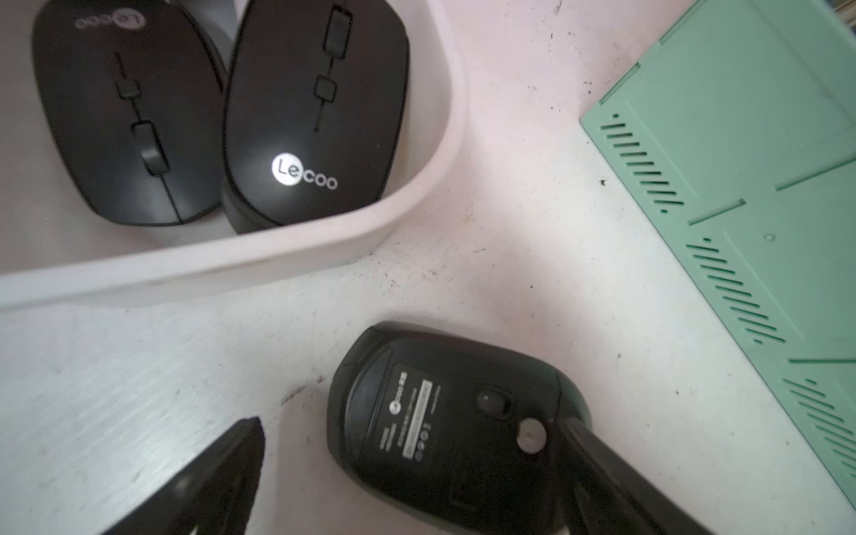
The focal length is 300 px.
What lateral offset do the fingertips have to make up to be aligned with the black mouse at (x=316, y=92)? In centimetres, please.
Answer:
3.3 left
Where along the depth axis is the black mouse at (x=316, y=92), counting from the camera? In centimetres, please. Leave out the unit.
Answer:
9.9
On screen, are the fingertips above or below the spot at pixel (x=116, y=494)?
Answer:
above
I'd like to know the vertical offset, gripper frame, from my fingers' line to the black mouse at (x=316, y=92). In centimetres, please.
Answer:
9.2 up
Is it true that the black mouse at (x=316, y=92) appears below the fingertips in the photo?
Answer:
no
